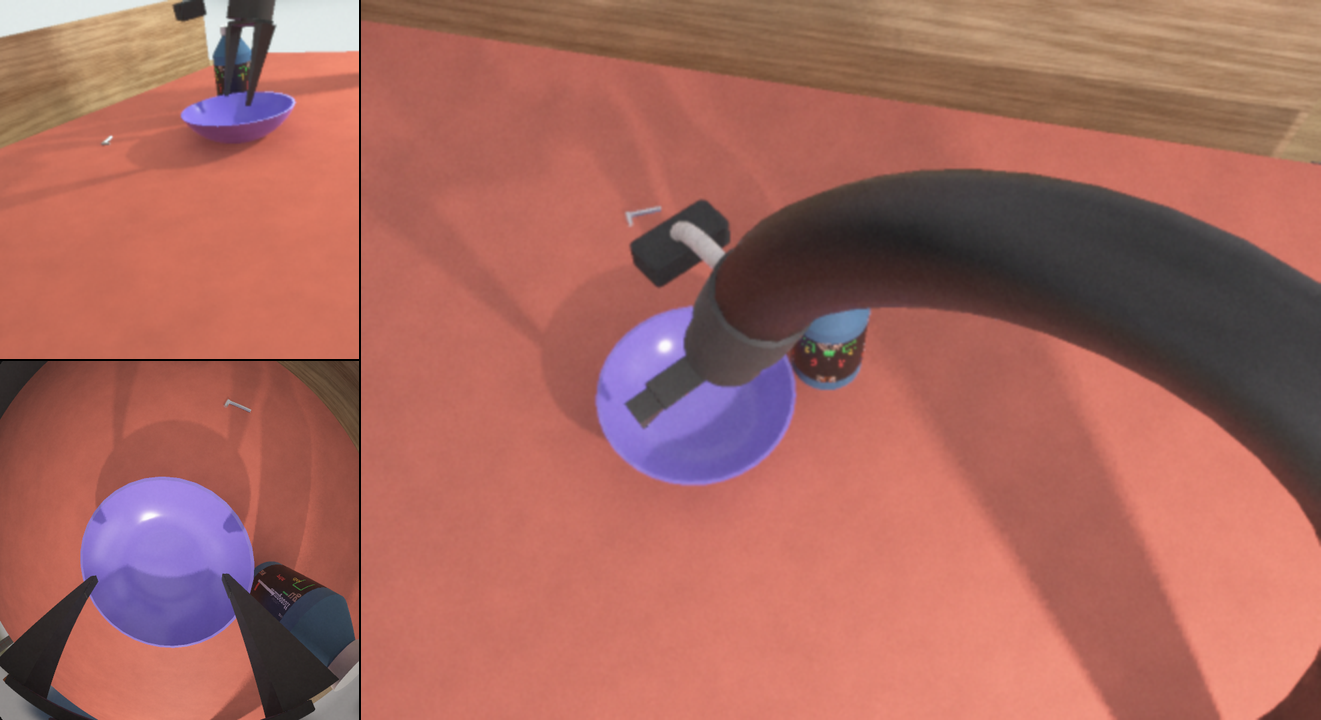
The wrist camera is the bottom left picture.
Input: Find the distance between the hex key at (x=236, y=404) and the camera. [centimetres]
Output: ~14.1 cm
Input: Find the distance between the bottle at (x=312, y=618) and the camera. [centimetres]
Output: ~6.1 cm
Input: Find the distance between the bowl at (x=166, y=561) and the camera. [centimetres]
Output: ~16.9 cm
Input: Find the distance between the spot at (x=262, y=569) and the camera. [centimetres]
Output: ~15.0 cm
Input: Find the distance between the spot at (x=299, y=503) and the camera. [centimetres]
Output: ~15.0 cm
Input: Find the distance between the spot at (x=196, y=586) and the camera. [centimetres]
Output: ~16.8 cm
